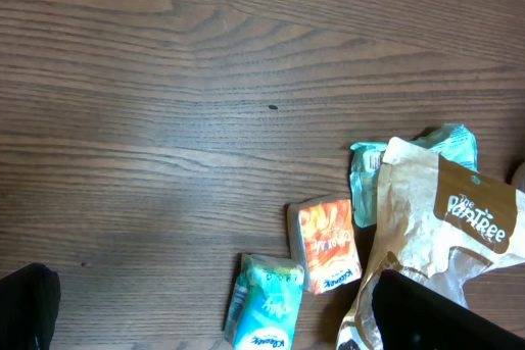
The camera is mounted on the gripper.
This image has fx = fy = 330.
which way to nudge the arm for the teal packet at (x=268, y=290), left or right That's right.
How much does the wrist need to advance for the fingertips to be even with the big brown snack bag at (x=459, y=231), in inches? 5.5 in from the fingertips.
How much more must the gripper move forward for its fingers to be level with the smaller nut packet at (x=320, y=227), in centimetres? The smaller nut packet at (x=320, y=227) is 15.7 cm ahead.
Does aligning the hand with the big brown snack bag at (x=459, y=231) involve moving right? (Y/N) Y.
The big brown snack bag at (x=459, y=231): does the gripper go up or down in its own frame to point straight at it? In the gripper's frame, the vertical direction toward the big brown snack bag at (x=459, y=231) is down.
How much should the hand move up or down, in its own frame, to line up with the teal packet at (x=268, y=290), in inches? For the arm to point straight at the teal packet at (x=268, y=290), its up/down shift in the gripper's own frame is 5.0 in down.
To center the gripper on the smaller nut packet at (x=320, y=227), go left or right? Going by the photo, right.
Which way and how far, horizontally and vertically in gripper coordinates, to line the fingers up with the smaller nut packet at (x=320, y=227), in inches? To center the smaller nut packet at (x=320, y=227) on the tool axis, the gripper moves 3.5 in to the right and 3.7 in down.
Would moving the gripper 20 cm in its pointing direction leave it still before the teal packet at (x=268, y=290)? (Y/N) N.
